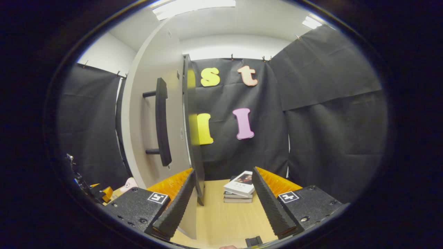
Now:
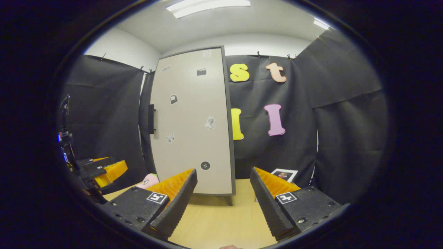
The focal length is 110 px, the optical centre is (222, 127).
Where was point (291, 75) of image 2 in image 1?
[263, 78]
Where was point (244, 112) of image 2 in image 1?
[214, 116]
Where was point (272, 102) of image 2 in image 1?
[242, 106]
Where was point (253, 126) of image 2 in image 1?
[222, 130]
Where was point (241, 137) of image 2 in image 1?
[211, 141]
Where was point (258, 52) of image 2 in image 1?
[231, 55]
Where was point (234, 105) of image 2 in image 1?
[203, 110]
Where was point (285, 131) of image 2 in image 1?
[254, 134]
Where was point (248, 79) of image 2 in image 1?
[218, 83]
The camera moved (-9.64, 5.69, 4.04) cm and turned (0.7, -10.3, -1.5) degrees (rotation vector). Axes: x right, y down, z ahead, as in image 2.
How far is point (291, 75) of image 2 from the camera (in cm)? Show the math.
Match in image 1: (263, 78)
Lens distortion: too large to triangulate
Depth by eye: about 84.1 cm
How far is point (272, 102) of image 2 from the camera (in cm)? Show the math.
Match in image 1: (242, 106)
Lens distortion: too large to triangulate
Depth by eye: about 89.5 cm
